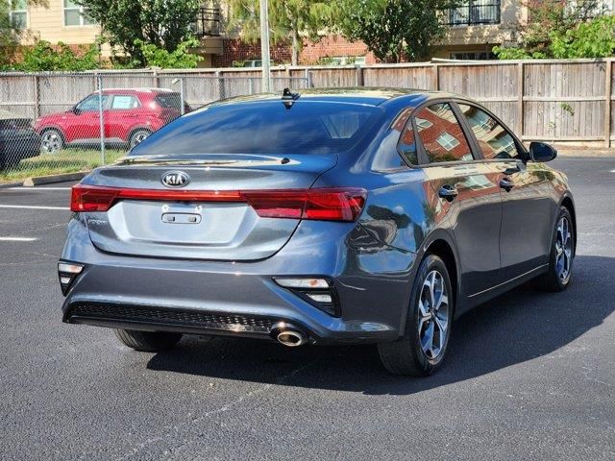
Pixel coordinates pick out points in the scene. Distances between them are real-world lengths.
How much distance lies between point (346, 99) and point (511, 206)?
1.49 meters

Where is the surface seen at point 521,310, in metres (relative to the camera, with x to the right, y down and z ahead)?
(1.53, 0.57, 7.46)

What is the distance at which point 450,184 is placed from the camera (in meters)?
6.02

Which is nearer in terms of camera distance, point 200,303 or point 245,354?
point 200,303

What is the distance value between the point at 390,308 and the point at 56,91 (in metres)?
24.5

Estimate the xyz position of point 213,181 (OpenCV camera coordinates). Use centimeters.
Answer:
(-46, -24, 512)

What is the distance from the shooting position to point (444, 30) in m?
38.1

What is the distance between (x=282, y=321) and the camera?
500 cm

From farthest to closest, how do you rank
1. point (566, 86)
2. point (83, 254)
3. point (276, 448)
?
point (566, 86) > point (83, 254) > point (276, 448)

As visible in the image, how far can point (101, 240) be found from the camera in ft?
17.6

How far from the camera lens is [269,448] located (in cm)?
455

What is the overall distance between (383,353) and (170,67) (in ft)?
103

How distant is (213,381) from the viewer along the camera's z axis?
5.66 metres

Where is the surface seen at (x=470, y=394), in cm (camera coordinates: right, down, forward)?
(84, 84, 536)

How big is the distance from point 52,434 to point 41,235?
702 centimetres

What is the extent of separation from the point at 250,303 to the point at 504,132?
3.10 meters

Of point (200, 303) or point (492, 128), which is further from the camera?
point (492, 128)

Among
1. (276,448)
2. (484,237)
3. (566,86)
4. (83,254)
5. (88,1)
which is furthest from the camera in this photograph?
(88,1)

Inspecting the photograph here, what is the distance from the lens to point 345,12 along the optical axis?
115 ft

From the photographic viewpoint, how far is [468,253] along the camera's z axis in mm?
6207

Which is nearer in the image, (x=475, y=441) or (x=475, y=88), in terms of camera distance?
(x=475, y=441)

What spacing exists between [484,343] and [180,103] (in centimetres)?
1835

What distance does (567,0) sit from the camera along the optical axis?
113 ft
